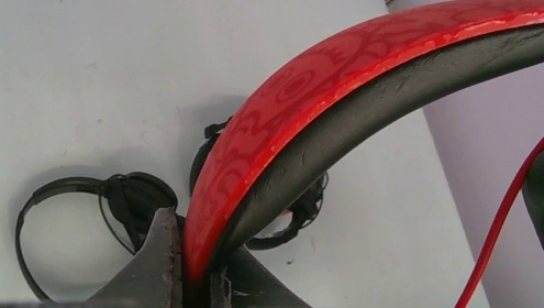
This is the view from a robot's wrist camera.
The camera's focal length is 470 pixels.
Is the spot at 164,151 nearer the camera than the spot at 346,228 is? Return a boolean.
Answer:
True
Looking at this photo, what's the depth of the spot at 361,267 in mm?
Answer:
680
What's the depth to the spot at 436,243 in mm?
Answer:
784
